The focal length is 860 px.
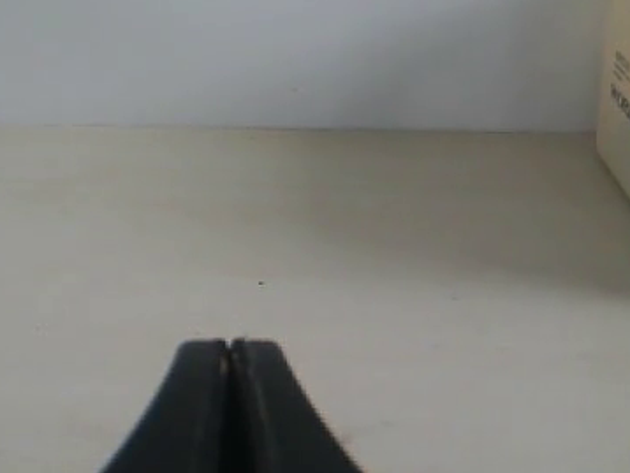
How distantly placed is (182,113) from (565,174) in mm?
285

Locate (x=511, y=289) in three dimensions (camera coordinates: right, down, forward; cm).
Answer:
(11.0, 2.9, 50.7)

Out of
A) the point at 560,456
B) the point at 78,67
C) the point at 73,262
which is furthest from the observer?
the point at 78,67

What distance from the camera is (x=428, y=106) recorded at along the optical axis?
662mm

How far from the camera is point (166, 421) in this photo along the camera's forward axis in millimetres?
92

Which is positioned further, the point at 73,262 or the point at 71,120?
the point at 71,120

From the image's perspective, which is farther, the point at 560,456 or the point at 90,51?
the point at 90,51

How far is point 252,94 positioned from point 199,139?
0.186 ft

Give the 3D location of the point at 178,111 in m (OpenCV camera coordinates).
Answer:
(-0.106, -0.098, 0.667)

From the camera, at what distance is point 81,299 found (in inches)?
19.53

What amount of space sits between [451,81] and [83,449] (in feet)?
1.275

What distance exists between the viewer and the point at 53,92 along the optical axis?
658 mm

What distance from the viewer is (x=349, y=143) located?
26.23 inches

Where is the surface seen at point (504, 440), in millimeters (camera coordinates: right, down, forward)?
(83, 91, 409)

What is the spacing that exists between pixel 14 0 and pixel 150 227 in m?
0.210

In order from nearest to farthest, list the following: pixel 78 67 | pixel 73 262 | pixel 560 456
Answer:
pixel 560 456 < pixel 73 262 < pixel 78 67

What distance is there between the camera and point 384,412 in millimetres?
423

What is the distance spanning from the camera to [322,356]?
0.458m

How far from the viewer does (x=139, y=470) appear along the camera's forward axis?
83 millimetres

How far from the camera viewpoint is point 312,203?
59.0 cm

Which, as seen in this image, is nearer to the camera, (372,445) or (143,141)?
(372,445)

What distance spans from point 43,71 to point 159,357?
301mm

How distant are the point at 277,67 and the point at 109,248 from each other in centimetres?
19.8
